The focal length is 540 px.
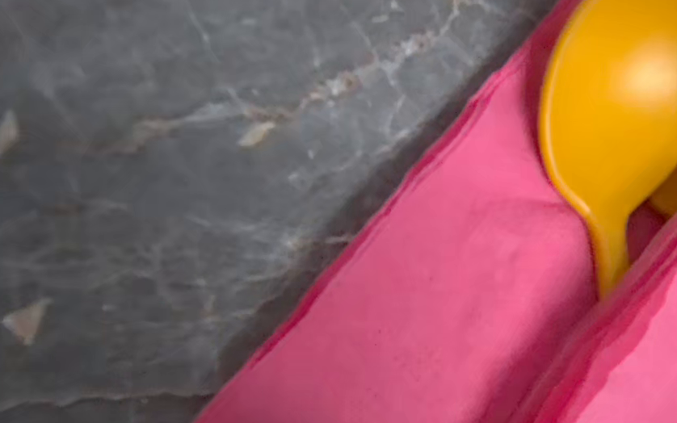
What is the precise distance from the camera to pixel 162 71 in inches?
3.73

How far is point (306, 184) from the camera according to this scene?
0.099 m

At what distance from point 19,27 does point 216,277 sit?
41 mm

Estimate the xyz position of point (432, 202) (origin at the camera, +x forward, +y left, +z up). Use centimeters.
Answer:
(10.1, -1.8, 0.1)

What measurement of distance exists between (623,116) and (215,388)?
9.0cm

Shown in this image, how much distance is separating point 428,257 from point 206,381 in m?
0.043

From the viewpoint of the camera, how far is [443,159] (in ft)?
0.335

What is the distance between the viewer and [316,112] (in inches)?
3.95

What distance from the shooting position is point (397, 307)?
3.80 inches

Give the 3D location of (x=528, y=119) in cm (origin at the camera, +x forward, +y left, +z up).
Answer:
(10.6, -3.8, 1.7)

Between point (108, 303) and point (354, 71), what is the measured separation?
54 millimetres

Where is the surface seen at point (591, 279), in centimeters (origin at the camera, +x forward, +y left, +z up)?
(10.7, -5.4, -1.3)

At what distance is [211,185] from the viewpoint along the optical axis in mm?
95

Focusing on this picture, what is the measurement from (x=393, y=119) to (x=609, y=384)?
67 millimetres

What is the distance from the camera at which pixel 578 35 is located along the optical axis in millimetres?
100

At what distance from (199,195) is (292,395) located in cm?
3.4

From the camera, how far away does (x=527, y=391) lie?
10.0cm

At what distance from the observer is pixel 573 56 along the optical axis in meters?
0.100
